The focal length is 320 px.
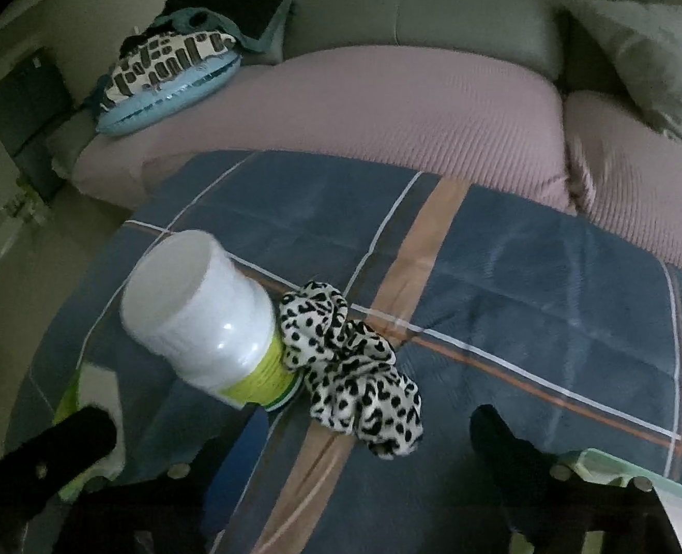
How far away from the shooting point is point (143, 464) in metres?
0.153

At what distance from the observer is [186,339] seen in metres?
0.103

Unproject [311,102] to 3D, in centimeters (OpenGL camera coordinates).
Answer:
(-4.8, 26.7, -43.1)

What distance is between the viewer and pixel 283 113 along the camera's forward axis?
42.8cm

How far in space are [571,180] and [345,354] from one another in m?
0.333

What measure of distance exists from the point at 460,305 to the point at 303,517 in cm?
14.5

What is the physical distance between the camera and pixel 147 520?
4.8 cm

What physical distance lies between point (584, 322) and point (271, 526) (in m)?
0.216

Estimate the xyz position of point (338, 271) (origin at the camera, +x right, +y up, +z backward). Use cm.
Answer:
(-0.2, 0.4, -21.0)

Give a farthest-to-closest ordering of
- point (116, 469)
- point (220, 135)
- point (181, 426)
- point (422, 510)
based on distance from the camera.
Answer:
point (220, 135) → point (181, 426) → point (422, 510) → point (116, 469)

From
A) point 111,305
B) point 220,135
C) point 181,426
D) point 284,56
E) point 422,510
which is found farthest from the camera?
point 284,56

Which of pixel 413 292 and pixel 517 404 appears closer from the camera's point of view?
pixel 517 404

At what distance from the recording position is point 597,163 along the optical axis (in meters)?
0.277

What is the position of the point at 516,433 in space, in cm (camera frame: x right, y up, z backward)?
(8.7, -7.5, -12.6)

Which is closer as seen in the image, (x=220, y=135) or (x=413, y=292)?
(x=413, y=292)

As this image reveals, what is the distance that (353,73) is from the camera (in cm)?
49.3

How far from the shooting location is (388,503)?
122 millimetres

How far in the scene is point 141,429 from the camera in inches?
6.62

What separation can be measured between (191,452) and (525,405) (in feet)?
0.631

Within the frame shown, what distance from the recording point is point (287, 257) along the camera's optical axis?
228 mm

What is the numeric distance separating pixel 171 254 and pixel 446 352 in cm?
14.1

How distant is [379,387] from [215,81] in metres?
0.865

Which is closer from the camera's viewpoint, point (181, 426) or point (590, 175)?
point (181, 426)
